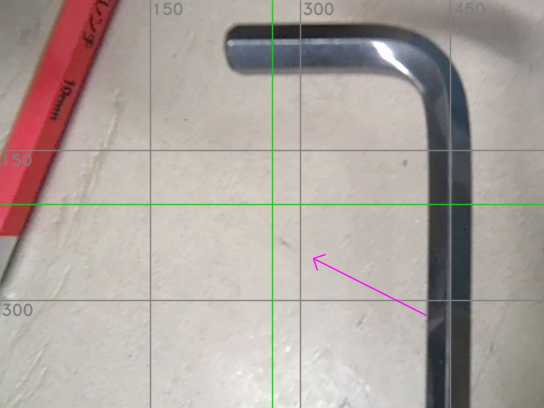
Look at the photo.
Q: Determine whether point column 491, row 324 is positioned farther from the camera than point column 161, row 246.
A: no
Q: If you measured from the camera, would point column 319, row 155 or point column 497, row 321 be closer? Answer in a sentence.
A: Depth-wise, of point column 319, row 155 and point column 497, row 321, the nearer is point column 497, row 321.
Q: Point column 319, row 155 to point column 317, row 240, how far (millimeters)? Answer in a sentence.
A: In the real scene, point column 319, row 155 and point column 317, row 240 are separated by 21 millimeters, point to point.
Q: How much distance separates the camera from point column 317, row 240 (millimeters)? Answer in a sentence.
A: In this image, the depth of point column 317, row 240 is roughly 144 millimeters.
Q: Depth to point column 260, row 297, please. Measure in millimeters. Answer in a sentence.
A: From the lens, point column 260, row 297 is about 150 millimeters away.
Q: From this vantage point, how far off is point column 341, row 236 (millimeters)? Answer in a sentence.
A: In camera coordinates, point column 341, row 236 has a depth of 140 millimeters.
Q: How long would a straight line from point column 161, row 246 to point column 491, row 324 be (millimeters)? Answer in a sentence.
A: From point column 161, row 246 to point column 491, row 324 it is 93 millimeters.
